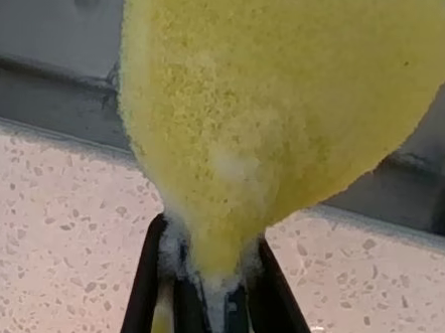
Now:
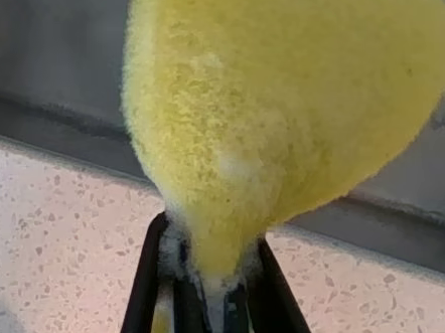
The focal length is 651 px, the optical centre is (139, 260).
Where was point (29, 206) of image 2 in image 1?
out of view
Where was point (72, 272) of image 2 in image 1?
[12, 250]
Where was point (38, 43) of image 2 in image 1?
out of view
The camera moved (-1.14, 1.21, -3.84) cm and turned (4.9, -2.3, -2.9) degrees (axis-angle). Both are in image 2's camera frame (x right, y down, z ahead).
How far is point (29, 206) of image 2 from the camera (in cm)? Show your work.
Same point in image 1: out of view, so can't triangulate
Estimated depth ≈ 32.8 cm
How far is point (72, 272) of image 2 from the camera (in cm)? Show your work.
Same point in image 1: (12, 250)
Lens distortion: small
Corrected for the turn = (12, 250) rotated by (-4.9, 2.3, 2.9) degrees = (38, 300)
Parallax in x = 38 - 72 = -34 px
Pixels from centre = 38 - 139 = -101 px
Depth = (focal length × move right - pixels from centre × move ahead) / parallax = (651 × (-1.14) - (-101) × (-3.84)) / (-34) = (-742.14 - 387.84) / (-34) = -1129.98 / (-34) = 33.2 cm
